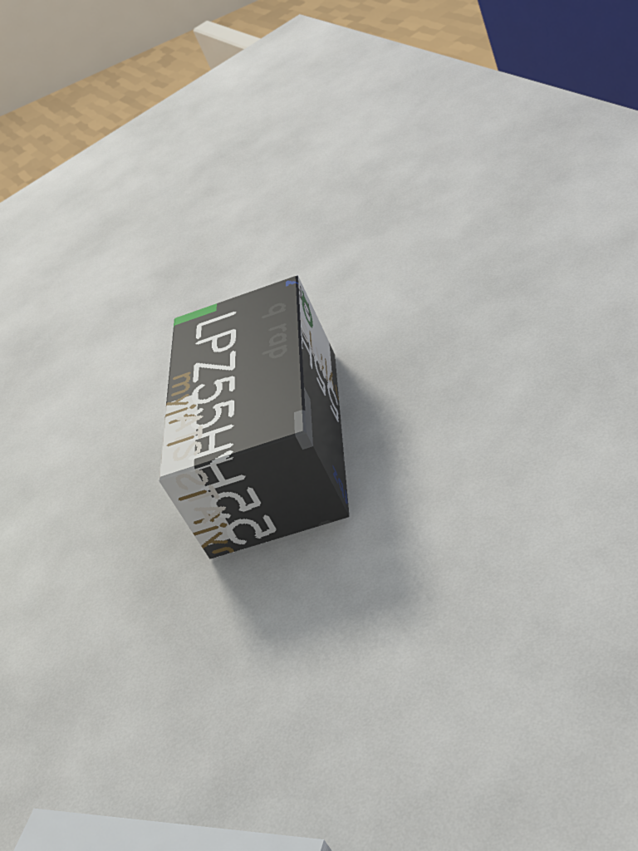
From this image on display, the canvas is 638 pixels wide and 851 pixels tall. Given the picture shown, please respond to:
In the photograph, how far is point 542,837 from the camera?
27.0cm

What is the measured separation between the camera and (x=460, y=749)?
29.5 centimetres

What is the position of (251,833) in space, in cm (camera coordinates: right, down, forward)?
(-1.7, 10.4, 29.3)

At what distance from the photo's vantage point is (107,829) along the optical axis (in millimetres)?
310

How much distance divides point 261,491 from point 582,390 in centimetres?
11.0

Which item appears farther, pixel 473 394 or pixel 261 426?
pixel 473 394

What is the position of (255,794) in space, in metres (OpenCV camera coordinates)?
(-0.017, 0.099, 0.308)

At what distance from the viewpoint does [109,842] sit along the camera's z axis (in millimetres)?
307

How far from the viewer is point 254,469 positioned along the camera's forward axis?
357mm

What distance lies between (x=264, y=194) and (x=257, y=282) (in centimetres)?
7.7

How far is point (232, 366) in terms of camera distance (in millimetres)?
388

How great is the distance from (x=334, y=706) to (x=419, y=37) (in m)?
2.83

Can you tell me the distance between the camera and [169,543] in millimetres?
396

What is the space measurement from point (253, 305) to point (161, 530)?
0.09 meters

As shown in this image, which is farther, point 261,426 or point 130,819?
point 261,426

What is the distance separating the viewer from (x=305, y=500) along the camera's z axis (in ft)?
1.20
